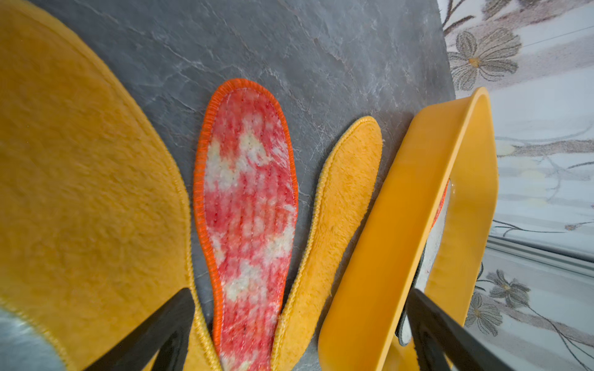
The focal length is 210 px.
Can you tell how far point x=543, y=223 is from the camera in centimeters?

54.0

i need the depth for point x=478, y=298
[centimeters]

62.9

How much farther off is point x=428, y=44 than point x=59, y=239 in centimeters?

19.9

